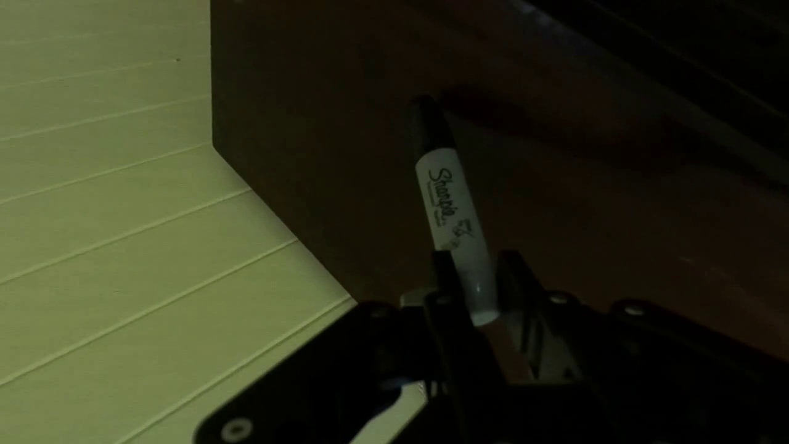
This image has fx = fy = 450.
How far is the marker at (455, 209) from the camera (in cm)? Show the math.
Real span ≈ 2.0 cm
Opposite edges: (427, 218), (473, 204)
Span in the image = √((473 − 427)² + (218 − 204)²) = 48 px
Distance from the camera = focal length × real span / span in the image = 450 × 2.0 / 48 = 18.8 cm
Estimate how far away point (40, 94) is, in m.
0.52
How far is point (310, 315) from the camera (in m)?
0.44
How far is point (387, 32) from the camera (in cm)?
26.3
